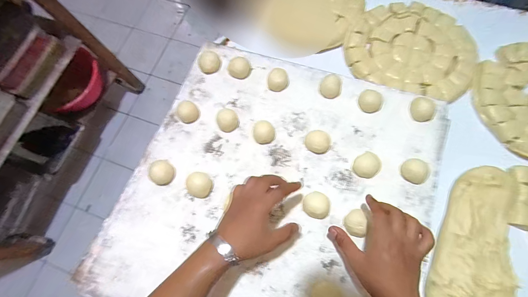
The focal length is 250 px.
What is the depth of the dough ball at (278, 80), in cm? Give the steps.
Endpoints: (278, 67), (278, 92)
Physical size ~ 5.3 cm
Size in the image = 92 - 67 = 25 px
Depth = focal length * physical size / size in the image = 250 * 5.3 / 25 = 53.0 cm
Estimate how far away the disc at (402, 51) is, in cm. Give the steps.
Endpoints: (347, 32), (476, 67)
Physical size ~ 34.3 cm
Size in the image = sqrt((476 - 347)**2 + (67 - 32)**2) = 134 px
Depth = focal length * physical size / size in the image = 250 * 34.3 / 134 = 64.0 cm
